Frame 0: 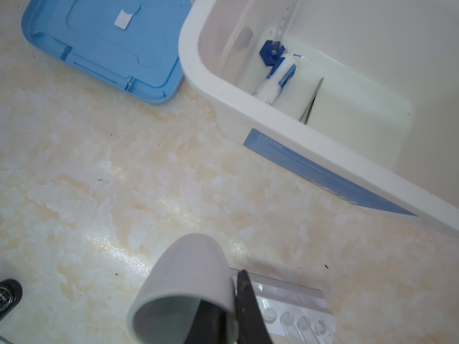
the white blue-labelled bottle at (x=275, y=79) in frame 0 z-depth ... 10.9 inches
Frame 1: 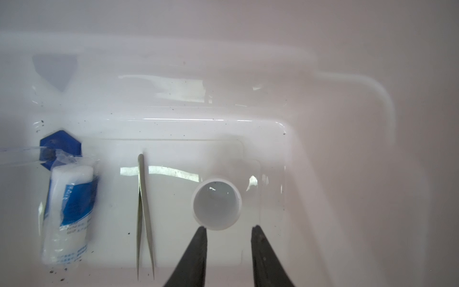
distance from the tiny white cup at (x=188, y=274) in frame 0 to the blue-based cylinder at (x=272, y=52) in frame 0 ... 12.7 inches
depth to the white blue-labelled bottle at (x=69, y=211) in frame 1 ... 5.8 inches
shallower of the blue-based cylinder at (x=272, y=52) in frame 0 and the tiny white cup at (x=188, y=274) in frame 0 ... the tiny white cup
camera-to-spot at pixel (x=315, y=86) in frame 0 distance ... 12.3 inches
